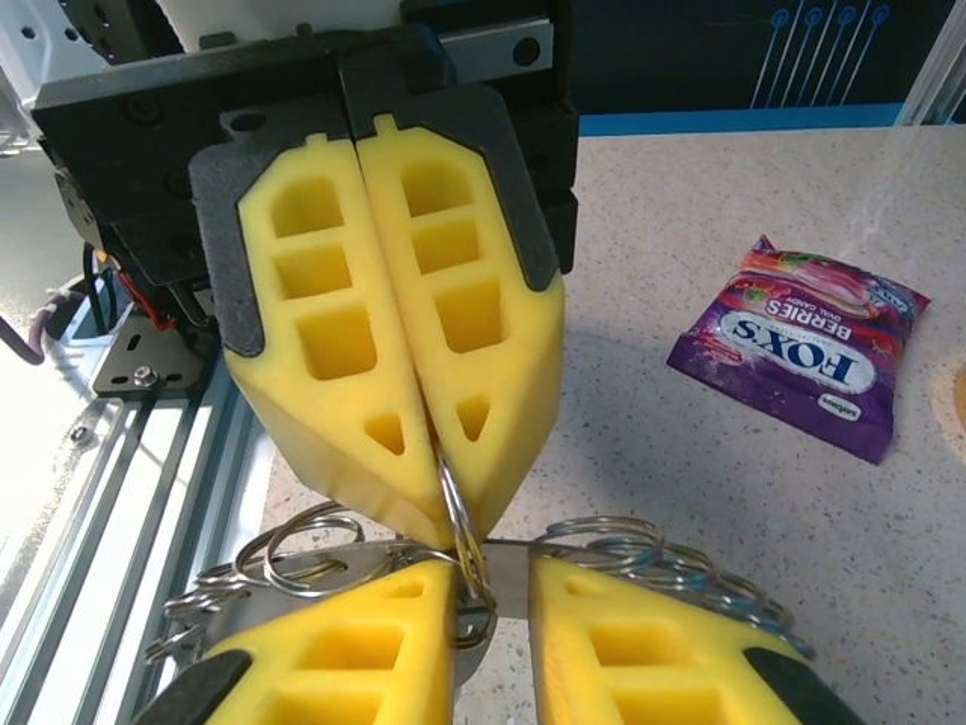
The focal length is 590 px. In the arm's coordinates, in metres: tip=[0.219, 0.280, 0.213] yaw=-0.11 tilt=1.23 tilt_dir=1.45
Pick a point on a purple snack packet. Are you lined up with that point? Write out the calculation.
Purple snack packet: at (803, 339)
Going straight down, the gripper lands at: (494, 588)
Error right in the image ≈ 0.206 m
Error up in the image ≈ 0.239 m
Image right, in the arm's axes = (cos(yaw), sin(yaw)) = (cos(-0.11), sin(-0.11)) = (0.994, -0.110)
Image up, in the arm's axes = (-sin(yaw), cos(yaw)) = (0.110, 0.994)
Move = error right * image right + error up * image up = 0.206 * (0.994, -0.110) + 0.239 * (0.110, 0.994) = (0.231, 0.215) m
Target = tip + move = (0.219, 0.280) + (0.231, 0.215) = (0.450, 0.495) m
Distance to move = sqrt(0.231^2 + 0.215^2) = 0.316 m
Lined up (within 0.02 m)? 0.316 >= 0.02, so no
